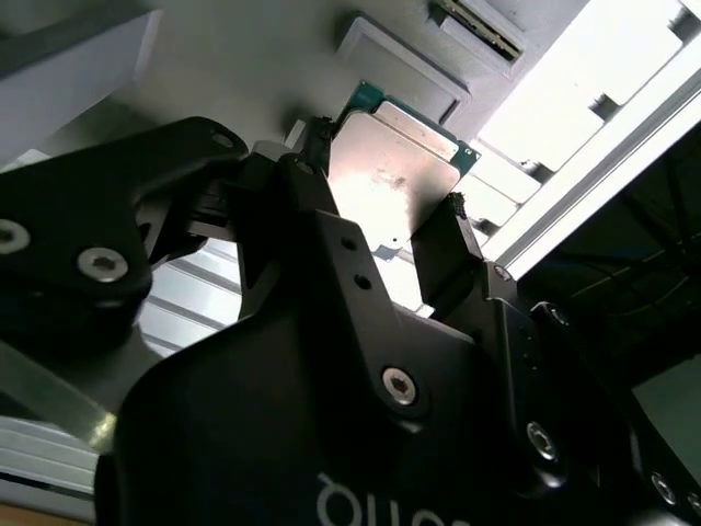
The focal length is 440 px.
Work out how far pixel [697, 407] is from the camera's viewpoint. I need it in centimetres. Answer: 102.9 cm.
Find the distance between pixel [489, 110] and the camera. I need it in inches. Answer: 7.6 in.
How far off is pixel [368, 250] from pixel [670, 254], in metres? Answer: 1.316 m.
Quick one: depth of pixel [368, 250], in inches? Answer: 3.7 in.
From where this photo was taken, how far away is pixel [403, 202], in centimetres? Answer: 15.3 cm.
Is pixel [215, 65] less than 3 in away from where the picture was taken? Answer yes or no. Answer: No.
